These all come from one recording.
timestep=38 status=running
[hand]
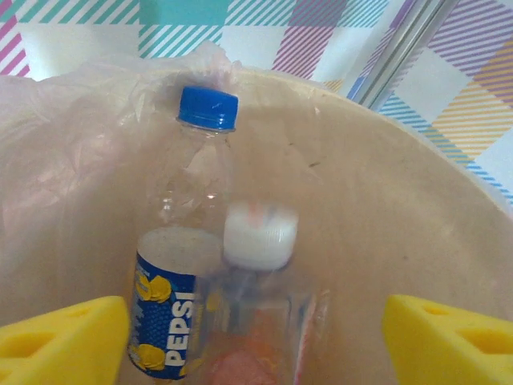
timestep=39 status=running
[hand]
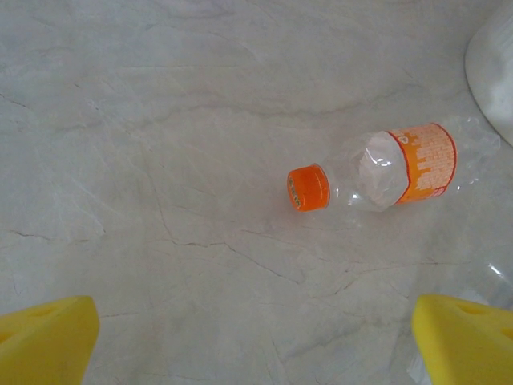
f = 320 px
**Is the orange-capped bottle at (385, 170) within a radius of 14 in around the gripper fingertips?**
Yep.

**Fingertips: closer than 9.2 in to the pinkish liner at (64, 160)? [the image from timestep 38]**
Yep.

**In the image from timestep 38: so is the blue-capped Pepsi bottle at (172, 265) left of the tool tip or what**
Yep.

